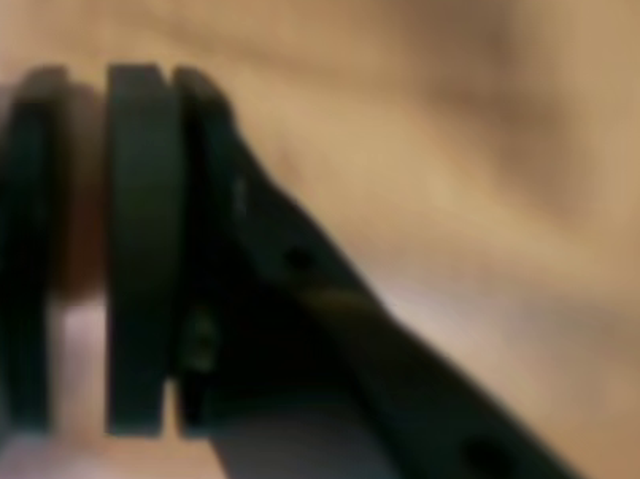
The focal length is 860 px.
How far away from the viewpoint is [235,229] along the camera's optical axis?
91mm

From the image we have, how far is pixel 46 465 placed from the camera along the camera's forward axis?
0.122 metres

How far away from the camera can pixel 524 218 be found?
14.3cm

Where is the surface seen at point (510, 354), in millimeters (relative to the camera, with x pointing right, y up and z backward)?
(28, -17, -145)

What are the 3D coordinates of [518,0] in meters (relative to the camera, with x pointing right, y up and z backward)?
(0.029, 0.036, -0.138)

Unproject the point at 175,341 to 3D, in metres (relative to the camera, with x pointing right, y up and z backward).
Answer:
(-0.017, -0.012, -0.098)

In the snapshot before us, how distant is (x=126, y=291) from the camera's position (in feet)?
0.303

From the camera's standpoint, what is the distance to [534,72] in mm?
140

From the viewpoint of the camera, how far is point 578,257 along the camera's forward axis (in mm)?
146

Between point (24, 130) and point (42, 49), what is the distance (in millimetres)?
30

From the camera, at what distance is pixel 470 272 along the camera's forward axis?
142mm

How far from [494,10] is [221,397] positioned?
74mm

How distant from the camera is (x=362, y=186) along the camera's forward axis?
13.5 centimetres

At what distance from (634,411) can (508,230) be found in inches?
1.42

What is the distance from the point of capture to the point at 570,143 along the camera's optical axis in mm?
143
